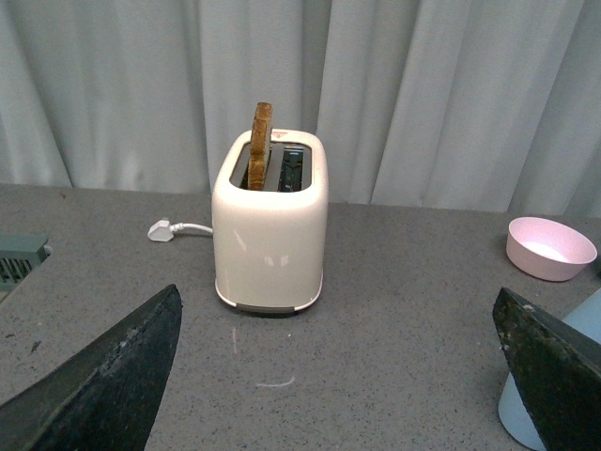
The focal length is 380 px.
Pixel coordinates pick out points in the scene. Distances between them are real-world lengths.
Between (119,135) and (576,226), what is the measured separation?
85.2cm

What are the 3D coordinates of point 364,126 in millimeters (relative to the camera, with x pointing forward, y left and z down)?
(644, -111, -180)

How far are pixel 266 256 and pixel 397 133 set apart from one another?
0.356 m

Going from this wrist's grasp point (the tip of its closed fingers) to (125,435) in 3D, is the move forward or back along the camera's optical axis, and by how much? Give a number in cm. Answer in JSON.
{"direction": "back", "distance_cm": 2.8}

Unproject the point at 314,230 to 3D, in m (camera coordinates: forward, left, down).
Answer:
(0.407, -0.015, -0.001)

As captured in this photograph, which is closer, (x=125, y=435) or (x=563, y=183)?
(x=125, y=435)

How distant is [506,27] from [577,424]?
0.632 meters

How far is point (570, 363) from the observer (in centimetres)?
7.5

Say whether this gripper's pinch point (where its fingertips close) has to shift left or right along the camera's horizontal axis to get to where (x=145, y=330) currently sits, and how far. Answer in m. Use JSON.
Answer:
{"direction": "left", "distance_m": 0.043}

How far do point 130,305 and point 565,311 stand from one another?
1.878 feet

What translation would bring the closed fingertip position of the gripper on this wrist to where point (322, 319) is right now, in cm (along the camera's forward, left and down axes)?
(36.3, -1.8, 9.2)

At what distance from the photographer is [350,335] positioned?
446 mm

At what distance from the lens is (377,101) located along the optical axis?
62.3 cm

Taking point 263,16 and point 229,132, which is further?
point 229,132

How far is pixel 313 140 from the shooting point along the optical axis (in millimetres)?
522

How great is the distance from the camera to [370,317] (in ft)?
1.551

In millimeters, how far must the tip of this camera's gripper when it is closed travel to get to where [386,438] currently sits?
309

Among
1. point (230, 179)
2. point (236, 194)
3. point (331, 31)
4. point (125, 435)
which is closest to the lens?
point (125, 435)

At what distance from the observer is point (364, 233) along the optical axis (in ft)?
2.068

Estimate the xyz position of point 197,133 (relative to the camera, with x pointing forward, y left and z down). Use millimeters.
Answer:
(663, 182, -172)

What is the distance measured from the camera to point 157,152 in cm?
67.4

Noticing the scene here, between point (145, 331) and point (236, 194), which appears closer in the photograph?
point (145, 331)

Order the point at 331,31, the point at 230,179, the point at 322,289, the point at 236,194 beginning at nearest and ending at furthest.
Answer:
the point at 236,194 → the point at 230,179 → the point at 322,289 → the point at 331,31

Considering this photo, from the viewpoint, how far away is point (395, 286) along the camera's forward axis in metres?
0.525

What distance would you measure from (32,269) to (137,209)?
17.9 cm

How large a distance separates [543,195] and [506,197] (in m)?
0.069

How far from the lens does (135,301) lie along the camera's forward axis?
474 mm
